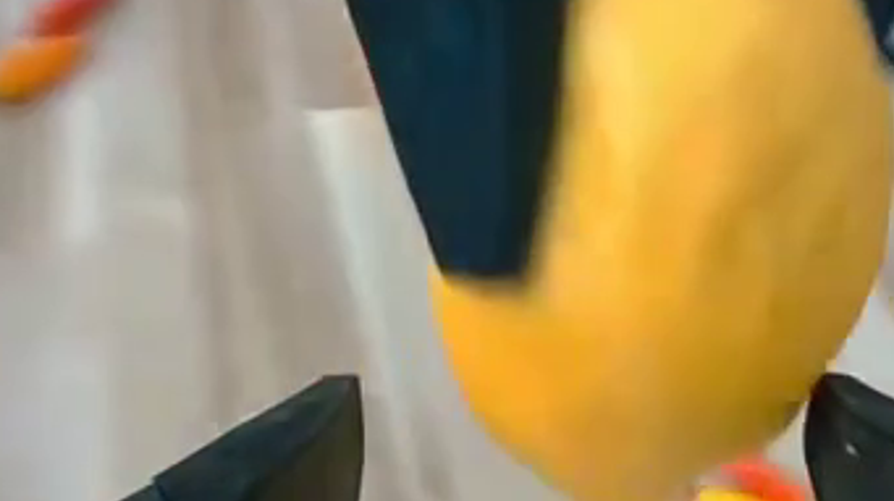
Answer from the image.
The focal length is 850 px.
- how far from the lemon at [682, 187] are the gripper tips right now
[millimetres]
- 37 millimetres.
